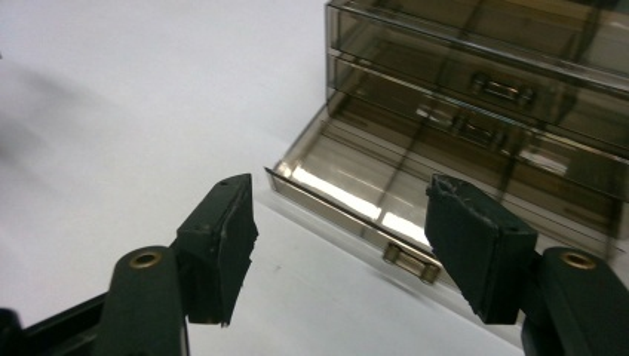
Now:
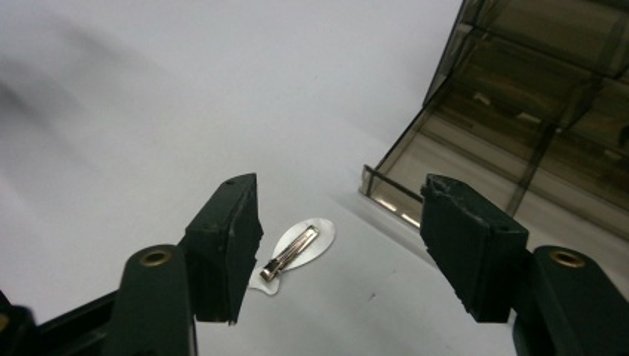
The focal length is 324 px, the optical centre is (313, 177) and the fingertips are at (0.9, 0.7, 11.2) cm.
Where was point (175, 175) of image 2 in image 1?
[124, 192]
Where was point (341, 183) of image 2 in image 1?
[258, 182]
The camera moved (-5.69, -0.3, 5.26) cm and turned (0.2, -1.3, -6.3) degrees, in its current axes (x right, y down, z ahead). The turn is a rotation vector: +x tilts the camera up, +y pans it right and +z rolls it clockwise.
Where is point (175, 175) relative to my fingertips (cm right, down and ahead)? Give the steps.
Same point in image 1: (124, 192)
Lens distortion: small
Without the rotation = (124, 192) rotated by (-0.2, 1.3, 6.3) degrees = (133, 173)
Parallax in x = 133 - 175 = -42 px
Pixels from centre = 133 - 313 = -180 px
Depth = (focal length * move right - pixels from centre * move ahead) / parallax = (324 * (-5.69) - (-180) * 5.26) / (-42) = (-1843.56 - (-946.8)) / (-42) = -896.76 / (-42) = 21.4 cm
Right of the camera = (x - centre x) * depth / focal length = (175 - 313) * 21.4 / 324 = -9.1 cm
Down from the camera = (y - centre y) * depth / focal length = (175 - 177) * 21.4 / 324 = -0.1 cm
From the fingertips = (right, down, depth) - fingertips = (-9.1, -0.1, 21.4) - (0.9, 0.7, 11.2) = (-10.0, -0.8, 10.2) cm
Is that point where the fingertips would close? no
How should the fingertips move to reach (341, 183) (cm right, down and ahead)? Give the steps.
Same point in image 1: (258, 182)
Lens distortion: small
Without the rotation = (258, 182) rotated by (-0.2, 1.3, 6.3) degrees = (265, 177)
Parallax in x = 265 - 341 = -76 px
Pixels from centre = 265 - 313 = -48 px
Depth = (focal length * move right - pixels from centre * move ahead) / parallax = (324 * (-5.69) - (-48) * 5.26) / (-76) = (-1843.56 - (-252.48)) / (-76) = -1591.08 / (-76) = 20.9 cm
Right of the camera = (x - centre x) * depth / focal length = (341 - 313) * 20.9 / 324 = 1.8 cm
Down from the camera = (y - centre y) * depth / focal length = (183 - 177) * 20.9 / 324 = 0.4 cm
From the fingertips = (right, down, depth) - fingertips = (1.8, 0.4, 20.9) - (0.9, 0.7, 11.2) = (0.9, -0.3, 9.7) cm
Is that point where the fingertips would close? no
